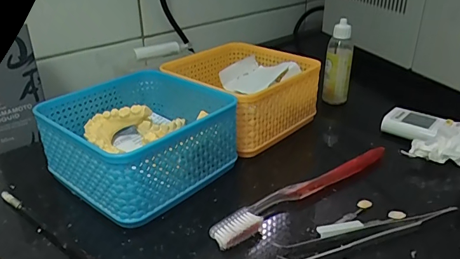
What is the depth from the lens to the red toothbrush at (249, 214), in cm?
32.1
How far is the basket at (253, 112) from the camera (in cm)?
43.2
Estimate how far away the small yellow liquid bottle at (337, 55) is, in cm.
50.2
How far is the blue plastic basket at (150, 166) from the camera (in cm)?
34.8
